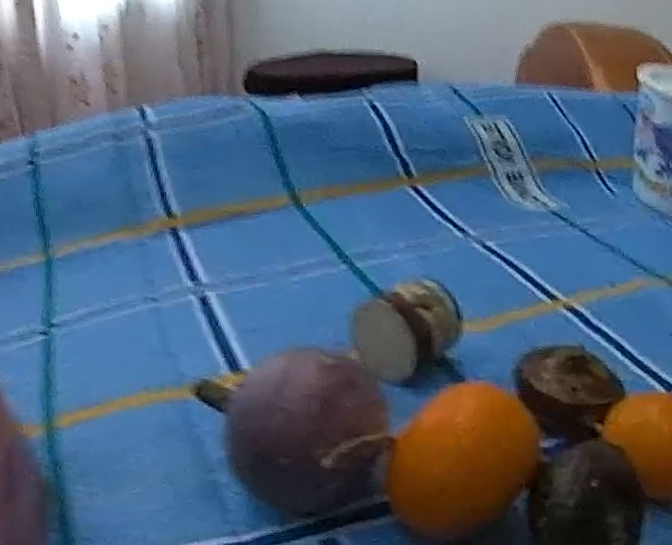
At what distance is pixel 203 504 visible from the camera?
0.595 ft

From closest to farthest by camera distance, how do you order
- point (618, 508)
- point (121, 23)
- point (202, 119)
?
point (618, 508), point (202, 119), point (121, 23)

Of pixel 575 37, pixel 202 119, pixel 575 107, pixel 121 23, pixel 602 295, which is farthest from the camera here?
pixel 121 23

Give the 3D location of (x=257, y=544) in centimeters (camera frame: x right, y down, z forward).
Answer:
(-2.4, 7.8, 16.6)

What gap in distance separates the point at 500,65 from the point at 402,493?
248.6 centimetres

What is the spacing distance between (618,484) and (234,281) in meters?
0.212

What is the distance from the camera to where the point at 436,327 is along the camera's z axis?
22.8 centimetres

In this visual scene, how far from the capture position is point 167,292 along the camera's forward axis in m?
0.303

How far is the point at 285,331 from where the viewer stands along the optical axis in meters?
0.266

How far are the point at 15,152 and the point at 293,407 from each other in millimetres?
325

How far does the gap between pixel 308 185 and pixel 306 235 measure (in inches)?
2.23

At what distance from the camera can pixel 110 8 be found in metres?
1.690

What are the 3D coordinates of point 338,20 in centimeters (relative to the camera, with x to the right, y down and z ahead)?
(-0.7, -105.5, 240.9)

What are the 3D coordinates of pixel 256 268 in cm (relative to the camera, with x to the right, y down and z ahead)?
(-4.1, -0.2, 32.0)

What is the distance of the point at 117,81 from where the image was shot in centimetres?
175.5

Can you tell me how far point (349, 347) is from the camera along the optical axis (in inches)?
10.02

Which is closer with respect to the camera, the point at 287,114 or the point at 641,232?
the point at 641,232

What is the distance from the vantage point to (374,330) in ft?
0.770

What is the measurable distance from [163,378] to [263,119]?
21.9 centimetres

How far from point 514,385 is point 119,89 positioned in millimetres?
1828

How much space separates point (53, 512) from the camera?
17.9cm

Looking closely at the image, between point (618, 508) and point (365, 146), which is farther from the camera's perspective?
point (365, 146)

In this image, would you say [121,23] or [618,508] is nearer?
[618,508]
